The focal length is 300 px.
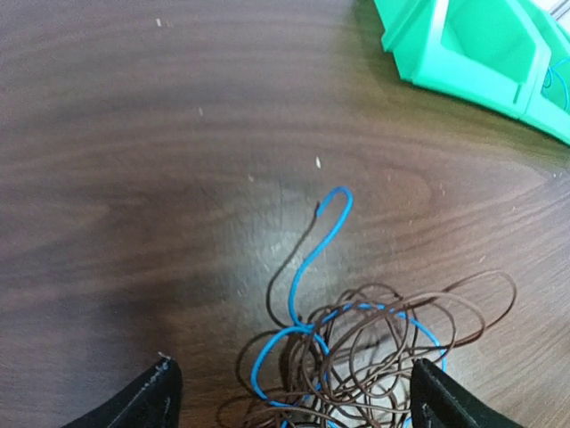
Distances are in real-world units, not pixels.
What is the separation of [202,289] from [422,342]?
0.402ft

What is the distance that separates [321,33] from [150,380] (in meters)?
0.23

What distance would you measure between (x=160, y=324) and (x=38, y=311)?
2.62 inches

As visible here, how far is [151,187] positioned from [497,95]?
9.71 inches

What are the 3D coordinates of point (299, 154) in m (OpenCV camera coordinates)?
(0.004, -0.037, 0.161)

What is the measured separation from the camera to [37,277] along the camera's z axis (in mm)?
110

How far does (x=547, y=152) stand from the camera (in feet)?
0.81

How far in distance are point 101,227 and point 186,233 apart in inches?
1.72

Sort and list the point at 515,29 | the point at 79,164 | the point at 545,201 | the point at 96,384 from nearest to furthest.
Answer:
1. the point at 96,384
2. the point at 79,164
3. the point at 515,29
4. the point at 545,201

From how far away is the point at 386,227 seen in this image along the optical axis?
0.16 m

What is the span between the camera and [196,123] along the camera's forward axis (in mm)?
151

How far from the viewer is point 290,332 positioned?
0.14 m

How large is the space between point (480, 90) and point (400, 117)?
7.0 centimetres

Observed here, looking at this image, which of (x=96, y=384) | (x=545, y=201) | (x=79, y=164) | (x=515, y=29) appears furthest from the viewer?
(x=545, y=201)

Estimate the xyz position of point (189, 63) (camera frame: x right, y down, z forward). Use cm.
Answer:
(-6.4, -9.9, 16.1)

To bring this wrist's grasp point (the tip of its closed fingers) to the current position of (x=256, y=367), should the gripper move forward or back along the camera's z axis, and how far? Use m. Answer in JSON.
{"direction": "forward", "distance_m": 0.034}

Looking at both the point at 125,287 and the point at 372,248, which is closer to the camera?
the point at 125,287

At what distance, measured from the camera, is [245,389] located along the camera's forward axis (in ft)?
0.40

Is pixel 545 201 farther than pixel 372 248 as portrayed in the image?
Yes

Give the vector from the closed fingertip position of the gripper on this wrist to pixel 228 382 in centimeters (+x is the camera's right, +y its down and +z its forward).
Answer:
(-3.1, 2.0, 2.9)

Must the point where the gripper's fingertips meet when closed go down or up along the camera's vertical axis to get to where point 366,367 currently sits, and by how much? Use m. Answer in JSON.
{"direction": "down", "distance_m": 0.021}

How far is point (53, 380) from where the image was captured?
3.91 inches

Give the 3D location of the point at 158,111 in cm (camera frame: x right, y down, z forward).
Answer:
(-7.5, -6.2, 14.8)

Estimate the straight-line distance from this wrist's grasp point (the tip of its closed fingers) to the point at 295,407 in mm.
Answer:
44

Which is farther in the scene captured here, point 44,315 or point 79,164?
point 79,164

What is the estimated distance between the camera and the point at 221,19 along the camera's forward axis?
6.96 inches

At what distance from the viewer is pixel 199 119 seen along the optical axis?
15.2cm
